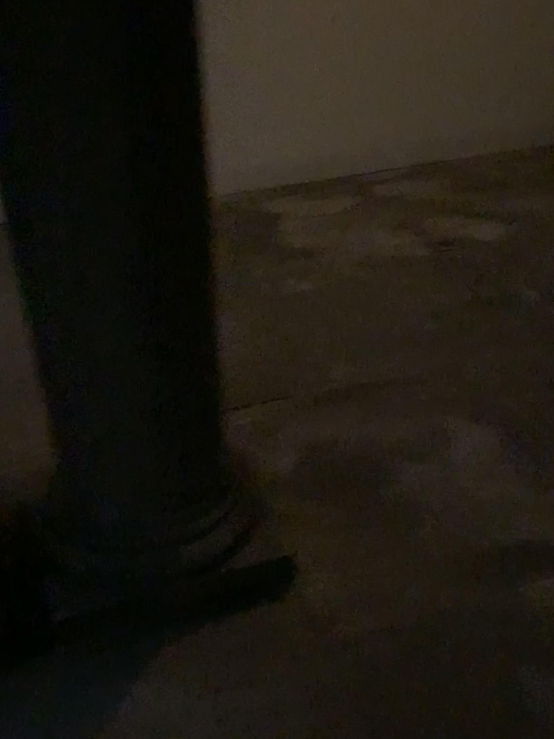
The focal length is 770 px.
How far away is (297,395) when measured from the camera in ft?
8.70

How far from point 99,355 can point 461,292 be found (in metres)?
2.12

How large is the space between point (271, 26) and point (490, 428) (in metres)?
2.69

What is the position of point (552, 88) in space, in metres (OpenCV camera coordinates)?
(1.67, -1.70, 4.80)

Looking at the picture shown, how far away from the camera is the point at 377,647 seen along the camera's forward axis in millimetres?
1751

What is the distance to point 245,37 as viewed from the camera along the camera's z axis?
13.4 feet

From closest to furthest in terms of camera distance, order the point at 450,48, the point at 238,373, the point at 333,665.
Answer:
the point at 333,665 → the point at 238,373 → the point at 450,48

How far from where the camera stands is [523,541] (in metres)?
2.02

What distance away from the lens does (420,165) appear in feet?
15.8

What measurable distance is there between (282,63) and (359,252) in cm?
126

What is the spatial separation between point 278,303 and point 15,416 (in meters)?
1.24

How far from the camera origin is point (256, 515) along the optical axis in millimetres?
1978

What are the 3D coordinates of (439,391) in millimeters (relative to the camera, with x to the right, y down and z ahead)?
(553, 75, 2661)

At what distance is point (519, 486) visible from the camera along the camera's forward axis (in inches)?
86.8

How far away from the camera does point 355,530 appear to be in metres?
2.09

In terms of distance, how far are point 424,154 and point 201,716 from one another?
3960mm

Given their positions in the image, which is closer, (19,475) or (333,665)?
(333,665)

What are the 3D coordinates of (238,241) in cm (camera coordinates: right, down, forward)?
(-19, -64, 386)

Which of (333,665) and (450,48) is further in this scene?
(450,48)

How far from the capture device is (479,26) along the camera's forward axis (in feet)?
14.9

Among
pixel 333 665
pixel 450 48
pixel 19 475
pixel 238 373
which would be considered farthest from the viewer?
pixel 450 48

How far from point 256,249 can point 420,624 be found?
2363 mm
